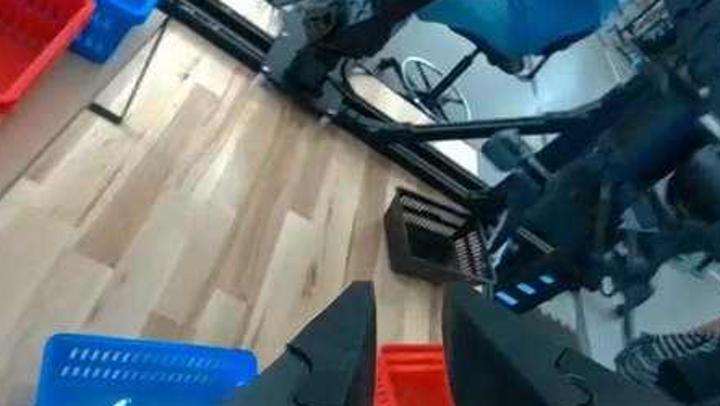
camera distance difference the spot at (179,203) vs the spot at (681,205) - 5.9 in
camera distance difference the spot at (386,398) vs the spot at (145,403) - 3.6 in
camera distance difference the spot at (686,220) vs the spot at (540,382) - 13.1 in
